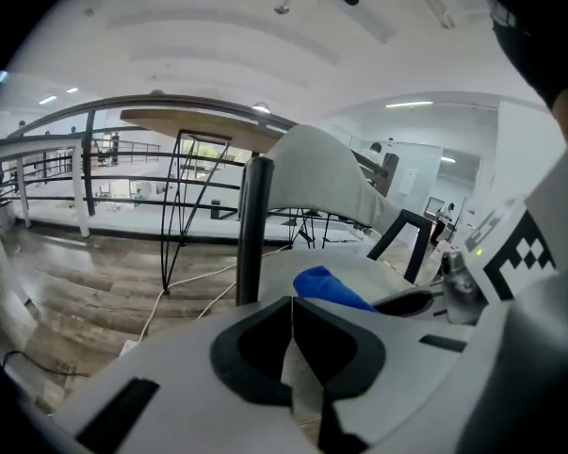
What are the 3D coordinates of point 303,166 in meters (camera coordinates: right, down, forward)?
(0.057, -0.178, 0.396)

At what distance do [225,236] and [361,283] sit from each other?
980 millimetres

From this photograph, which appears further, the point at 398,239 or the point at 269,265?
the point at 398,239

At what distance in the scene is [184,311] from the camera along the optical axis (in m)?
0.50

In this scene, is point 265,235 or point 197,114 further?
point 265,235

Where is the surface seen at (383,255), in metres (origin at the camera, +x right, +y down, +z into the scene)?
(1.332, 0.383, 1.646)

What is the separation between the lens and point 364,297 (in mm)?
239

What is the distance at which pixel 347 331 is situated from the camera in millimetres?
54

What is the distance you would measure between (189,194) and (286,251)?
100.8 centimetres

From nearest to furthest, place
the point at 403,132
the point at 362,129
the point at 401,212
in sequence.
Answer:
1. the point at 401,212
2. the point at 403,132
3. the point at 362,129

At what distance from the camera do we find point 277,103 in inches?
157.89

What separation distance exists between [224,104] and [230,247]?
1.03m

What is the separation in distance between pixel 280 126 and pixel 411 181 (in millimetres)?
3498

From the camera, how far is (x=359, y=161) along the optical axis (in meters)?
1.33

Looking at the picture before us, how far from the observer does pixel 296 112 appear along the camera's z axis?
3796 millimetres

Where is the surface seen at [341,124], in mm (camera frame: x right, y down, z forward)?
(1669, -3022, 3495)

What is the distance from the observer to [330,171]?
0.45 m

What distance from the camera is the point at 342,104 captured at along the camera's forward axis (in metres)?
2.18

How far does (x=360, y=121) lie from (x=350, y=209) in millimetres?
4717

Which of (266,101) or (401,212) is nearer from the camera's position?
(401,212)

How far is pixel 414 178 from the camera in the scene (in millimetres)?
2535

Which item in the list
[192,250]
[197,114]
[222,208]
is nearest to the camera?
[197,114]

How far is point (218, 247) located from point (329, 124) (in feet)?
13.18
